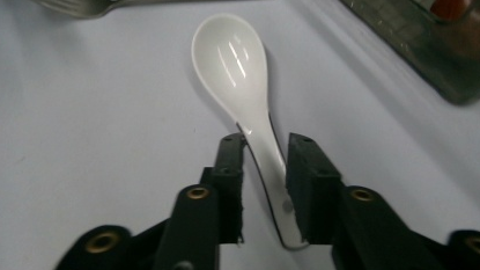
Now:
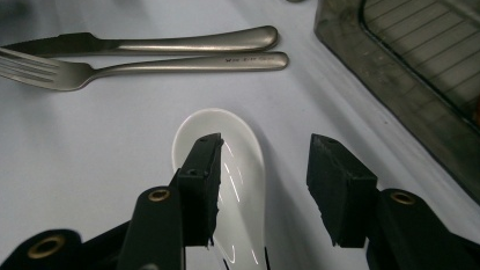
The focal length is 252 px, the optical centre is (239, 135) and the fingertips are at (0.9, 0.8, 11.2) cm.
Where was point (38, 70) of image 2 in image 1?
[64, 0]
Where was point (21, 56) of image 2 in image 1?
out of view
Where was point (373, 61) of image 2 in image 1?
out of view
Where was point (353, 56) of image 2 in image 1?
out of view
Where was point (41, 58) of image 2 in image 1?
out of view
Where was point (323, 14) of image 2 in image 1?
out of view
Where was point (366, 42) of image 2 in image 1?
out of view
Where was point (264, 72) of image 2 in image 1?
out of view
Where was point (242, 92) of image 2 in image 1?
[245, 15]
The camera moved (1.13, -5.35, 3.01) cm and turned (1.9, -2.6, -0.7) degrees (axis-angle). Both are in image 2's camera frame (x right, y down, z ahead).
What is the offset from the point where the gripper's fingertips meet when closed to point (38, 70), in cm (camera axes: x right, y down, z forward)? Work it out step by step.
In image 1: (64, 0)
Lens distortion: small
Corrected for the turn = (64, 0) rotated by (-1.9, 2.6, 0.7) degrees = (85, 12)
Disparity in y = 12 - 70 = -58 px
Pixels from centre = 12 - 135 = -123 px
Depth = (focal length × move down - pixels from centre × move ahead) / disparity = (252 × (-5.35) - (-123) × 3.01) / (-58) = (-1348.2 - (-370.23)) / (-58) = -977.97 / (-58) = 16.9 cm
Right of the camera ≈ -13.7 cm
Down from the camera ≈ -4.4 cm
From the fingertips = (right, down, depth) - fingertips = (-13.7, -4.4, 16.9) - (0.9, 0.8, 11.2) = (-14.6, -5.2, 5.7) cm
Is that point where the fingertips would close? no
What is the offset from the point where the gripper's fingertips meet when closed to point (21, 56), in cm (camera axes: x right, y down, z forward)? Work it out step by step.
In image 1: out of view, so can't triangulate
Estimated depth ≈ 17.6 cm
Right of the camera ≈ -15.4 cm
Down from the camera ≈ -5.6 cm
From the fingertips = (right, down, depth) - fingertips = (-15.4, -5.6, 17.6) - (0.9, 0.8, 11.2) = (-16.3, -6.4, 6.4) cm
Is that point where the fingertips would close? no
